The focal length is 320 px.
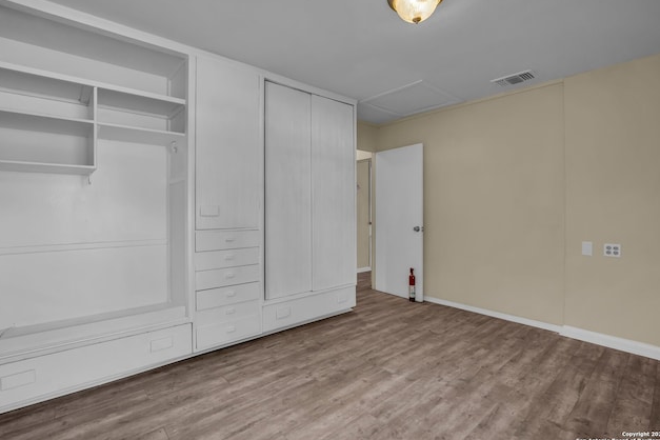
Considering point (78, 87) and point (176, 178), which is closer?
point (78, 87)

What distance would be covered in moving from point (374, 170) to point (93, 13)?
3.66 meters

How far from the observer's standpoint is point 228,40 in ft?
8.30

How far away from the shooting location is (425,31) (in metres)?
2.39

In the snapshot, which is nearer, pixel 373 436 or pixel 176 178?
pixel 373 436

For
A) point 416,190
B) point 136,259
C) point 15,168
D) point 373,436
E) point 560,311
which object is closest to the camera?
point 373,436

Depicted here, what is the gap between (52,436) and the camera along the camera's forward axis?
1.74 meters

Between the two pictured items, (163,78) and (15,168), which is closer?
(15,168)

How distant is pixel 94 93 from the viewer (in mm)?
2206

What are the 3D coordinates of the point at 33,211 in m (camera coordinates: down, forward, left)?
(-0.07, 2.31, 2.16)

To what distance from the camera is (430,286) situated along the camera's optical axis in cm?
435

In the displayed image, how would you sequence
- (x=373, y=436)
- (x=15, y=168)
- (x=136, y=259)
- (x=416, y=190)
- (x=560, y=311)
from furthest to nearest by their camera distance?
(x=416, y=190)
(x=560, y=311)
(x=136, y=259)
(x=15, y=168)
(x=373, y=436)

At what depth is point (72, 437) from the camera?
173cm

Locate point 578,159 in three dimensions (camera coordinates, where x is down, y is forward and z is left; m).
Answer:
(-0.59, 3.10, -2.41)

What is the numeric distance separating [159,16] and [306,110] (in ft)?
5.02

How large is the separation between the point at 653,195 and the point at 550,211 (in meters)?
0.77

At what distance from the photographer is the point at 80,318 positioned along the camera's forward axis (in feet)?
7.80

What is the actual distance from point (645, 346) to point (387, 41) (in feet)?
11.0

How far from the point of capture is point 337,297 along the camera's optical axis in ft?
12.1

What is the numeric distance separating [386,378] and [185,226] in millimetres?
1968

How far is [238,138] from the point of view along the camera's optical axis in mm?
2858

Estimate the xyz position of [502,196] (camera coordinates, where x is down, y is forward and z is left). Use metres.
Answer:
(-0.27, 3.67, -1.98)

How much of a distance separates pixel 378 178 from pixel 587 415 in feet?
11.6
